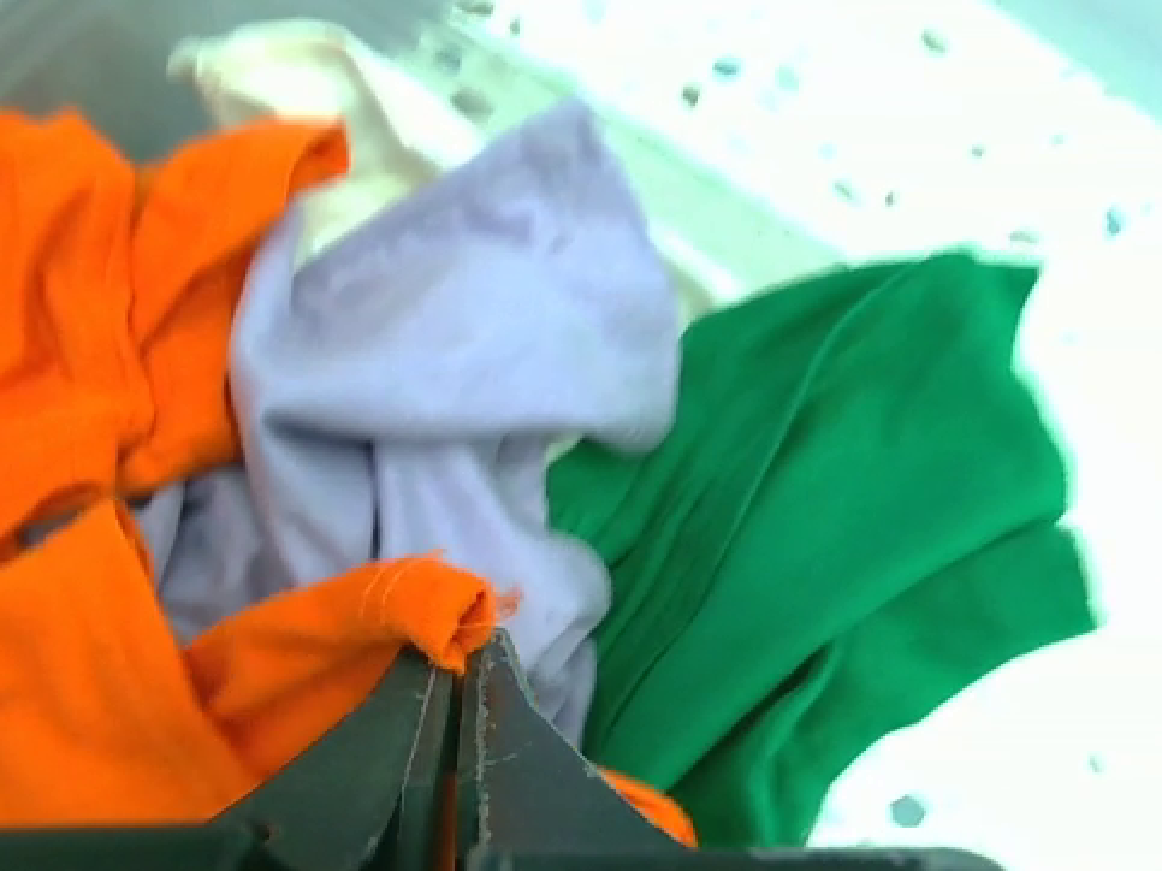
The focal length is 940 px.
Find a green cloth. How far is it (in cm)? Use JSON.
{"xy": [833, 547], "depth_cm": 22.8}
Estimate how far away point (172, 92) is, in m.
0.315
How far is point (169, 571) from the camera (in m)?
0.242
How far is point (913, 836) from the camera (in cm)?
32.7
